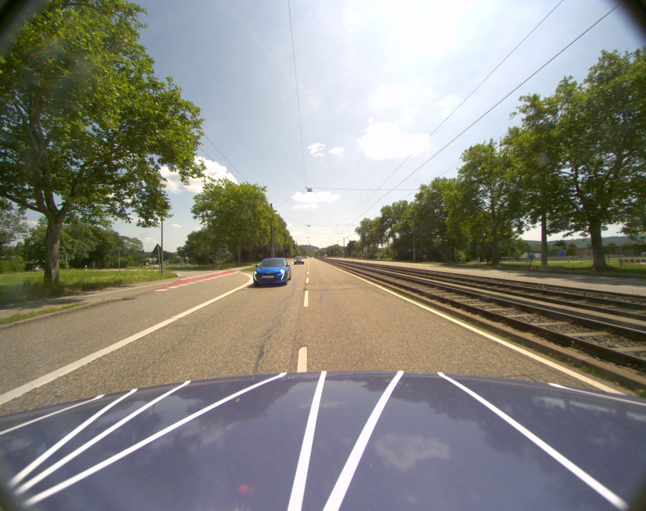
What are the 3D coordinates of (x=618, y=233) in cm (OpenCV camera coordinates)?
(2541, -210, 1962)

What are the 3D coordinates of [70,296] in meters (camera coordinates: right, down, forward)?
(-11.49, 1.75, 10.28)

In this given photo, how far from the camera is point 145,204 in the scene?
14804mm

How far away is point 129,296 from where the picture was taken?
34.9ft

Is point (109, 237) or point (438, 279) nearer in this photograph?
point (438, 279)

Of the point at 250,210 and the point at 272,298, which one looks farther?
the point at 250,210

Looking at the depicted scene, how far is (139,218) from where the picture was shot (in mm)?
15175

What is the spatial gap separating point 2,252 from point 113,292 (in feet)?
182

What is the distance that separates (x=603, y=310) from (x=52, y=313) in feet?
54.4

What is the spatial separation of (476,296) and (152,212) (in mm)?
19369

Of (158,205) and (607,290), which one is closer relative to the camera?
(607,290)

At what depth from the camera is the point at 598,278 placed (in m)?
15.4

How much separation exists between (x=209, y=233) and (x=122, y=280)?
783 inches

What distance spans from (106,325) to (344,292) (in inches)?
313

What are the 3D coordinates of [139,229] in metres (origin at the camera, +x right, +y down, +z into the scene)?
(-12.25, -1.90, 15.07)

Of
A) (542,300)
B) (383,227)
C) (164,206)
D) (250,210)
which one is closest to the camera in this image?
(542,300)

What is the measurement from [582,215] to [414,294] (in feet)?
58.1

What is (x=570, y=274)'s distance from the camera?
17.8 m

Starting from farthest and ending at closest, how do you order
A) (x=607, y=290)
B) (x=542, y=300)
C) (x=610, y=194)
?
(x=610, y=194) > (x=607, y=290) > (x=542, y=300)

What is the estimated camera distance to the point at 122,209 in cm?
1470

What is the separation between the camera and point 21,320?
19.8ft

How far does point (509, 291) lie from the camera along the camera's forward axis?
10.1 m

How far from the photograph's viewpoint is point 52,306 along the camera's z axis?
832cm
